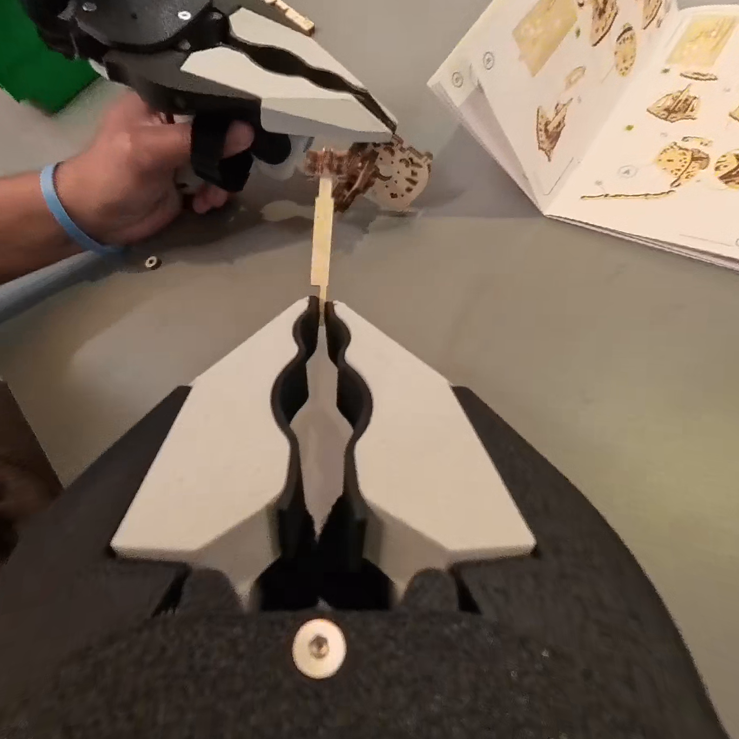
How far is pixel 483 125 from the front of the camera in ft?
0.69

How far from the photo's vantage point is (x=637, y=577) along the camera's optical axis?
0.07 m

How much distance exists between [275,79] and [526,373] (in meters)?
0.18

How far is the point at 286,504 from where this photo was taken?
0.07 metres

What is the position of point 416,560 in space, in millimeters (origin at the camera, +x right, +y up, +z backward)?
(6, -29, -69)

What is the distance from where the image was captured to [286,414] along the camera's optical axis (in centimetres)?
9.8

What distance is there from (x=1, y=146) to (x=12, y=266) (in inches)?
11.24

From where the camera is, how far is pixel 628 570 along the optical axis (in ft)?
0.22

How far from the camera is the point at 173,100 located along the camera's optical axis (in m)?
0.18

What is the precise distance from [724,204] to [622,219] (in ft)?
0.13

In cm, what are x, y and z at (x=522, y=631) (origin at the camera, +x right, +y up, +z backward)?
(1.8, -3.3, -5.9)

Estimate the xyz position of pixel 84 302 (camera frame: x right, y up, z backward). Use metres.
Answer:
(-0.206, 0.049, -0.289)

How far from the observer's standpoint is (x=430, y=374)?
101mm

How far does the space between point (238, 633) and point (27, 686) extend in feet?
0.08

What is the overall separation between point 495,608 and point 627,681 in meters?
0.01

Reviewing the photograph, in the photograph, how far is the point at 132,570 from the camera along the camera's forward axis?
0.06 metres

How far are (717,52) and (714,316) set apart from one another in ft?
0.53

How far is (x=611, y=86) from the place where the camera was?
0.24m
